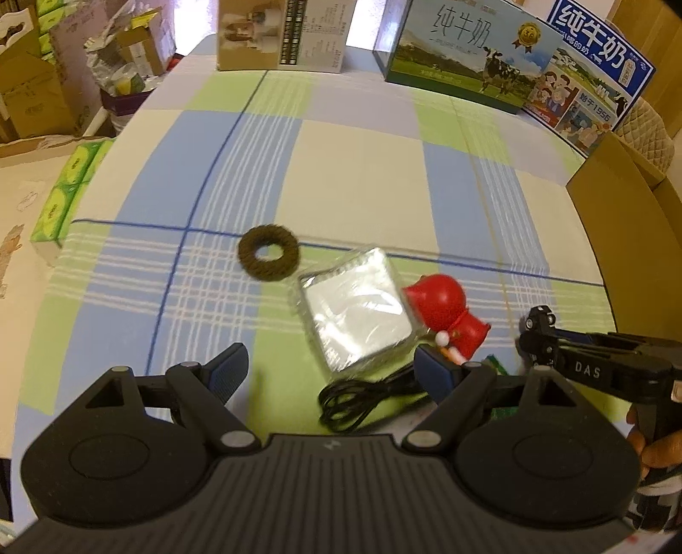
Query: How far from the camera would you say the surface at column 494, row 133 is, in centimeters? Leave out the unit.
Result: 41.4
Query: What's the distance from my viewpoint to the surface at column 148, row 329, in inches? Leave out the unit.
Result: 7.8
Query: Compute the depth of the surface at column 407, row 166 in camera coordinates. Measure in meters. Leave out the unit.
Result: 0.327
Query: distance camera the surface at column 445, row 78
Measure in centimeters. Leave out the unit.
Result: 41.3
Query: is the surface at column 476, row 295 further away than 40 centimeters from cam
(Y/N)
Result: N
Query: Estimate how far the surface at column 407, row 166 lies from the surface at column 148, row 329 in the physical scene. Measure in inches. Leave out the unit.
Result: 11.6
